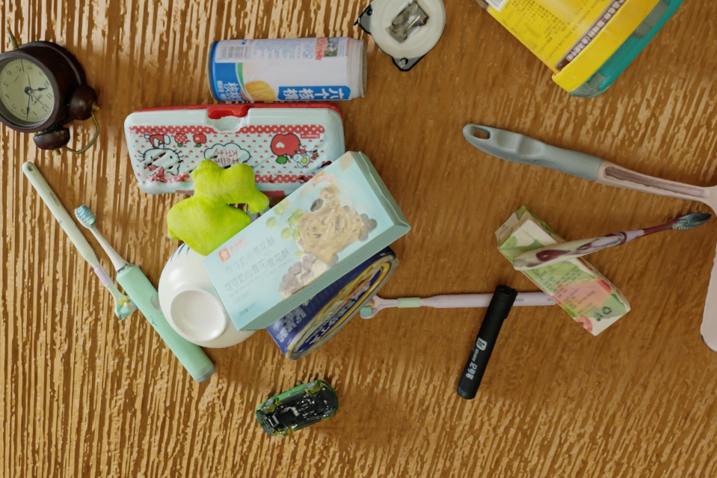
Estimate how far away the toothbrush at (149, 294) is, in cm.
71.9
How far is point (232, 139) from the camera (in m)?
0.600
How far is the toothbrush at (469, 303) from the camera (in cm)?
66.5
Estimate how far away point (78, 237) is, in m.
0.705
